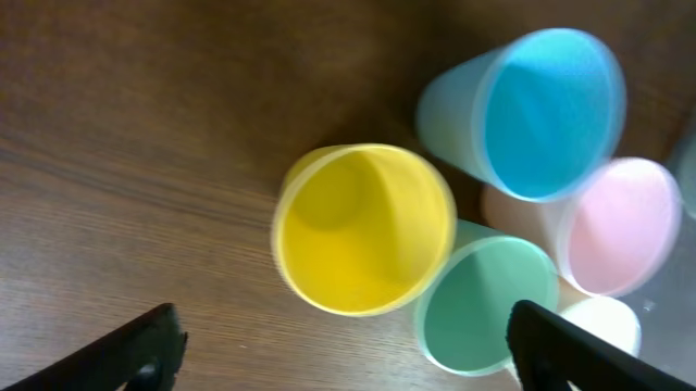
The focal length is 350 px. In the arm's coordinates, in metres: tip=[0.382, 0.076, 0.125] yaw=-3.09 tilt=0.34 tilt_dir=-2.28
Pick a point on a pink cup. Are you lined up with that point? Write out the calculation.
Pink cup: at (605, 231)
Where the gripper would land: (298, 206)
Offset right in the picture ≈ 0.174 m
Offset up in the picture ≈ -0.009 m
Picture right, in the arm's axes = (cos(yaw), sin(yaw)) = (cos(-3.09), sin(-3.09)) = (-0.999, -0.052)
Picture up, in the arm's axes = (-sin(yaw), cos(yaw)) = (0.052, -0.999)
Move = offset right × picture right + offset up × picture up = 0.174 × (-0.999, -0.052) + (-0.009) × (0.052, -0.999) = (-0.174, 0.000) m
New position = tip + move = (0.382, 0.076) + (-0.174, 0.000) = (0.208, 0.076) m
Distance to move = √((-0.174)² + 0.000²) = 0.174 m
Lined up (within 0.02 m)? 0.174 ≥ 0.02, so no
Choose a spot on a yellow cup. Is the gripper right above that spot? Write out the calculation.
Yellow cup: at (365, 217)
Where the gripper would land: (298, 206)
Offset right in the picture ≈ 0.041 m
Offset up in the picture ≈ -0.006 m
Picture right, in the arm's axes = (cos(yaw), sin(yaw)) = (cos(-3.09), sin(-3.09)) = (-0.999, -0.052)
Picture up, in the arm's axes = (-sin(yaw), cos(yaw)) = (0.052, -0.999)
Move = offset right × picture right + offset up × picture up = 0.041 × (-0.999, -0.052) + (-0.006) × (0.052, -0.999) = (-0.041, 0.004) m
New position = tip + move = (0.382, 0.076) + (-0.041, 0.004) = (0.341, 0.080) m
Distance to move = √((-0.041)² + 0.004²) = 0.041 m
Lined up (within 0.02 m)? 0.041 ≥ 0.02, so no
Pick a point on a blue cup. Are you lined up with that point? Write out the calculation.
Blue cup: at (520, 114)
Where the gripper would land: (298, 206)
Offset right in the picture ≈ 0.121 m
Offset up in the picture ≈ 0.058 m
Picture right, in the arm's axes = (cos(yaw), sin(yaw)) = (cos(-3.09), sin(-3.09)) = (-0.999, -0.052)
Picture up, in the arm's axes = (-sin(yaw), cos(yaw)) = (0.052, -0.999)
Move = offset right × picture right + offset up × picture up = 0.121 × (-0.999, -0.052) + 0.058 × (0.052, -0.999) = (-0.118, -0.064) m
New position = tip + move = (0.382, 0.076) + (-0.118, -0.064) = (0.264, 0.012) m
Distance to move = √((-0.118)² + (-0.064)²) = 0.134 m
Lined up (within 0.02 m)? 0.134 ≥ 0.02, so no
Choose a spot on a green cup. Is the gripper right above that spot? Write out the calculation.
Green cup: at (498, 272)
Where the gripper would land: (298, 206)
Offset right in the picture ≈ 0.110 m
Offset up in the picture ≈ -0.032 m
Picture right, in the arm's axes = (cos(yaw), sin(yaw)) = (cos(-3.09), sin(-3.09)) = (-0.999, -0.052)
Picture up, in the arm's axes = (-sin(yaw), cos(yaw)) = (0.052, -0.999)
Move = offset right × picture right + offset up × picture up = 0.110 × (-0.999, -0.052) + (-0.032) × (0.052, -0.999) = (-0.112, 0.026) m
New position = tip + move = (0.382, 0.076) + (-0.112, 0.026) = (0.270, 0.102) m
Distance to move = √((-0.112)² + 0.026²) = 0.115 m
Lined up (within 0.02 m)? 0.115 ≥ 0.02, so no
